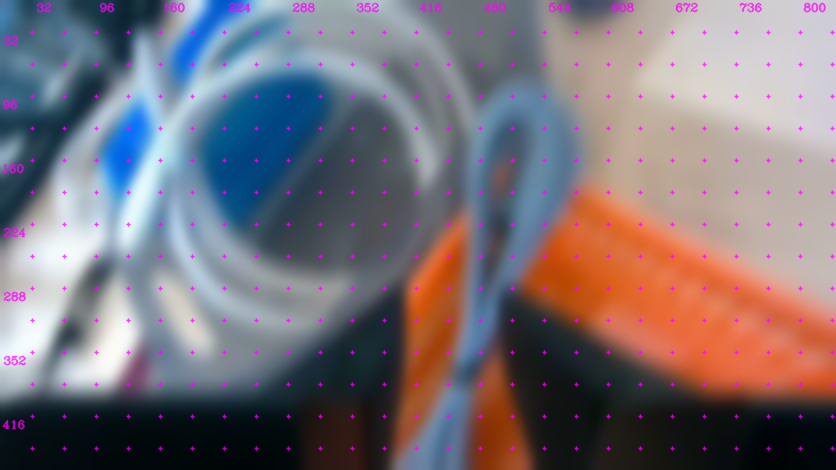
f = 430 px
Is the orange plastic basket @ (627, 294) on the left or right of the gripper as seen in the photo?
right
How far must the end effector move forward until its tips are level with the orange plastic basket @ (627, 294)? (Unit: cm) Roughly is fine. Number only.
4
